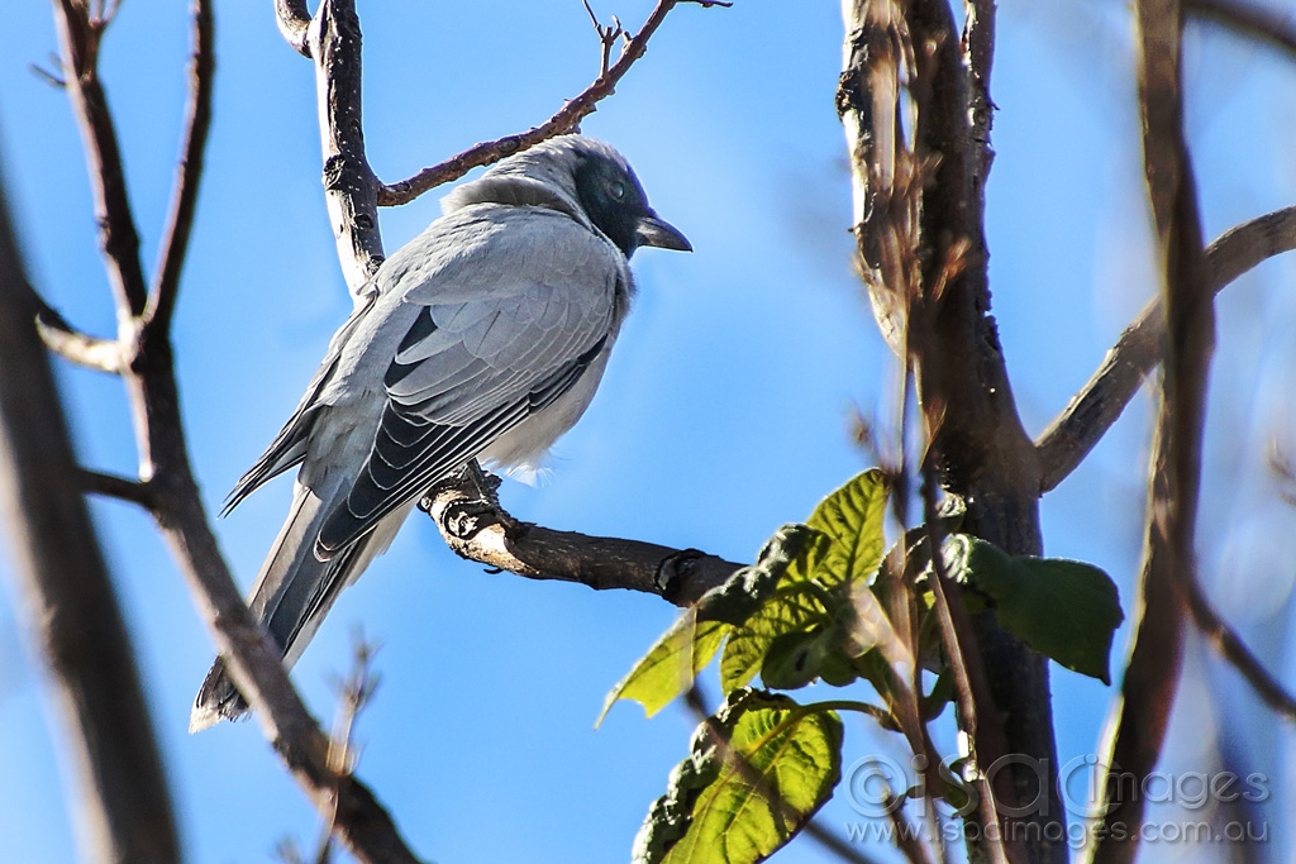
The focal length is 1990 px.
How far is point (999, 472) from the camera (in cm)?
49.6
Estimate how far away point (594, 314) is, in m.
0.865
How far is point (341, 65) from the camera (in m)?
0.889
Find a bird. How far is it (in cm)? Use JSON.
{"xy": [448, 373], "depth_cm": 80.3}
